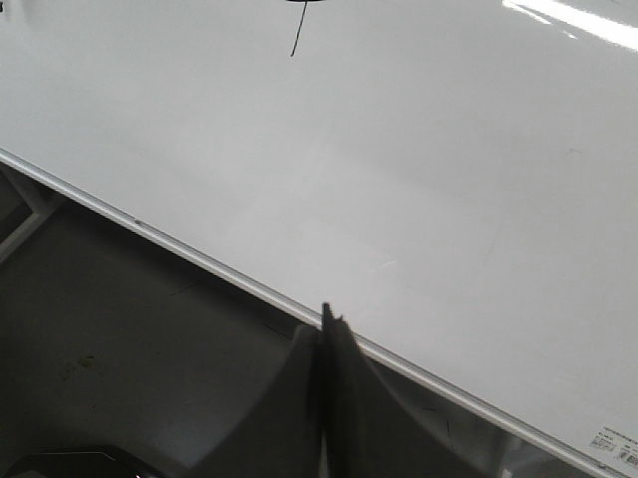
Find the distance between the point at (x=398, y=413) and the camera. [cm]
8
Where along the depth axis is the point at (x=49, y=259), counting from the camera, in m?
1.30
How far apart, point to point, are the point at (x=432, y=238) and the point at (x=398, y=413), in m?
0.37
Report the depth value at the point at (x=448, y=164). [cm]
40
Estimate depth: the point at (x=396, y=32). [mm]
382
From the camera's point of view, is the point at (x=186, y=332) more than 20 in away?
Yes
